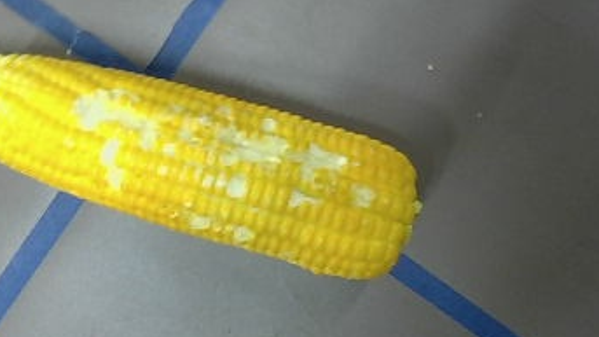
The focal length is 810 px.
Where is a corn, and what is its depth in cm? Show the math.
Location: (208, 165)
Edges: (135, 215), (175, 83)
Apparent span = sqrt((175 - 135)^2 + (215 - 83)^2) = 138 px
Physical span: about 4.7 cm
Distance from the camera = focal length * physical span / apparent span = 810 * 4.7 / 138 = 27.6 cm
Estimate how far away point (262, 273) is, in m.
0.32
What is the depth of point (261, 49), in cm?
30.6
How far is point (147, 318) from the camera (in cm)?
32.2
